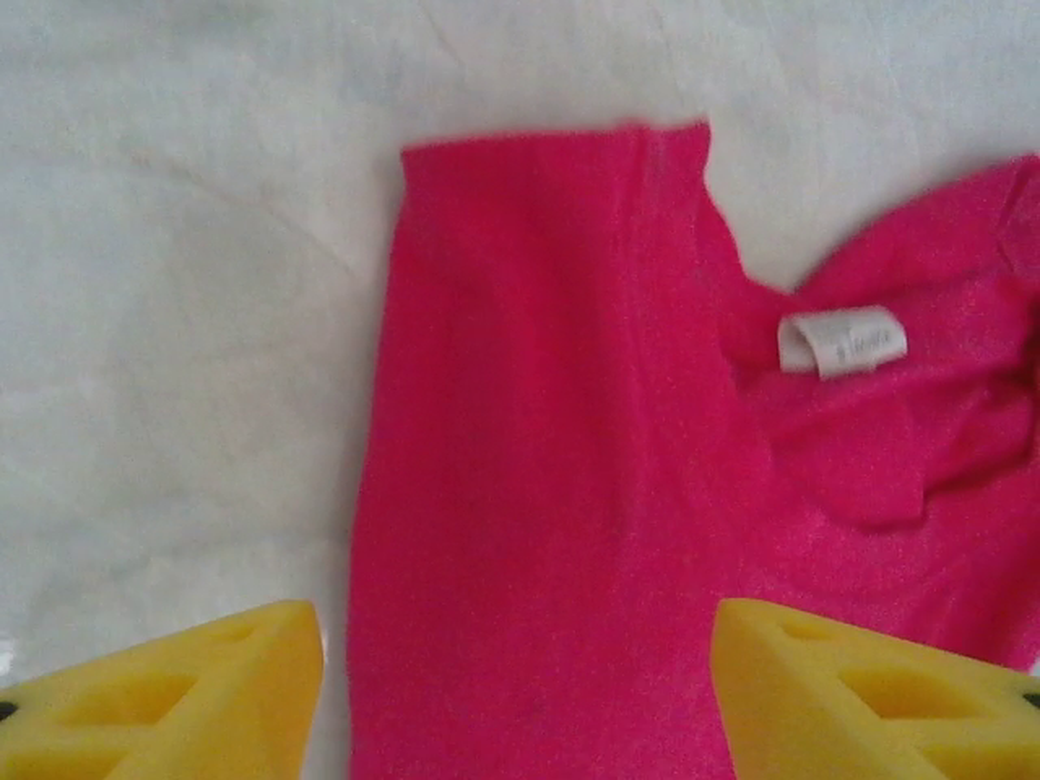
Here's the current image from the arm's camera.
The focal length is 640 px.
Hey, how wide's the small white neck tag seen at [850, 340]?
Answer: 0.7 in.
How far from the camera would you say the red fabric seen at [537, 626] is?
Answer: 6.5 in.
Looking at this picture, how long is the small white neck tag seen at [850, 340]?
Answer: 1.5 in.
